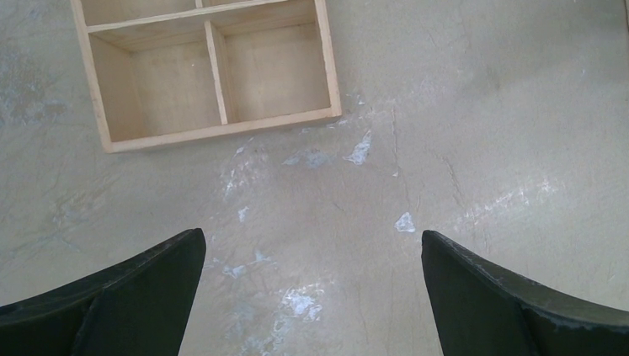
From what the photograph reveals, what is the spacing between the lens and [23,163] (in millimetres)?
301

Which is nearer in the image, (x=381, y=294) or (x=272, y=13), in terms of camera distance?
(x=272, y=13)

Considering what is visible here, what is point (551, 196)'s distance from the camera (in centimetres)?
29.6

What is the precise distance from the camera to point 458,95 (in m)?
0.289

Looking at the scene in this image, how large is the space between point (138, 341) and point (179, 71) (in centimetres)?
23.7

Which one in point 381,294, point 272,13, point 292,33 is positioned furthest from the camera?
point 381,294

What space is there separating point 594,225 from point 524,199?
2.61 inches

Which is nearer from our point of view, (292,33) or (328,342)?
(292,33)

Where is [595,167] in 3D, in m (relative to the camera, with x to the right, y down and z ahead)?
(0.236, -0.009, 0.292)

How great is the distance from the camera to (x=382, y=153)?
11.61 inches

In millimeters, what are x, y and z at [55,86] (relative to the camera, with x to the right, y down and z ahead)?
(-205, -73, 294)

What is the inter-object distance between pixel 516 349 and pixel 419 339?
265mm

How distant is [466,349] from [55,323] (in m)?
0.097

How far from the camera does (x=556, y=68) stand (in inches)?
11.23

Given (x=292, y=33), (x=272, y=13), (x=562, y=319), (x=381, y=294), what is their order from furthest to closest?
1. (x=381, y=294)
2. (x=292, y=33)
3. (x=272, y=13)
4. (x=562, y=319)

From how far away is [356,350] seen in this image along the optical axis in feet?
1.024

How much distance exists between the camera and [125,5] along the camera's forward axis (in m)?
0.285

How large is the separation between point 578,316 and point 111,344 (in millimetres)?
98

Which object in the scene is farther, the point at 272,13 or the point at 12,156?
the point at 12,156

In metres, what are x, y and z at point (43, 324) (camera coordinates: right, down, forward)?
(-0.048, 0.026, 0.066)

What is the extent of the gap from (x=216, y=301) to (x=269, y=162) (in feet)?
0.414

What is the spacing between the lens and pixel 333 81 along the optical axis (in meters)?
0.237

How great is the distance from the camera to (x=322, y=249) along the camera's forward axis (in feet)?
0.996
